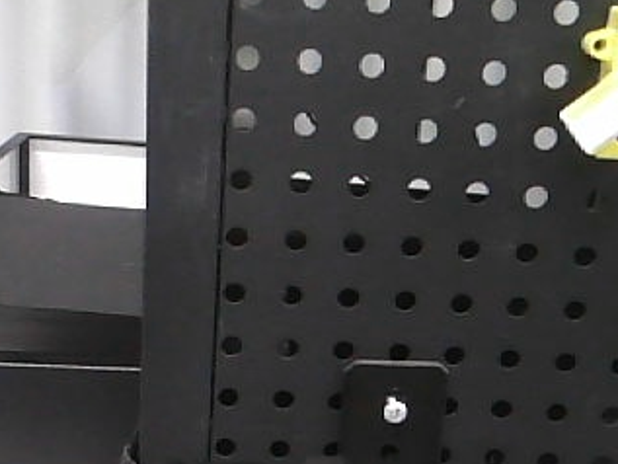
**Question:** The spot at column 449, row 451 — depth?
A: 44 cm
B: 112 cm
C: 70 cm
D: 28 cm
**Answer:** D

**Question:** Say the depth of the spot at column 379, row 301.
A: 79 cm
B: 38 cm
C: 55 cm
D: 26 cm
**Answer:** D

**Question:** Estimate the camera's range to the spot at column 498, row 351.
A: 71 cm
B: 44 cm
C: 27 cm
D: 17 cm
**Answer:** C

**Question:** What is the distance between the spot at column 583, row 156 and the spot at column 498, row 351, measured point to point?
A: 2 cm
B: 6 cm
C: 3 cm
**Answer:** B

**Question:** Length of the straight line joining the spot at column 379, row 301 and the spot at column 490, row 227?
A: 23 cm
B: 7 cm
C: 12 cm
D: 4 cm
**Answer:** D

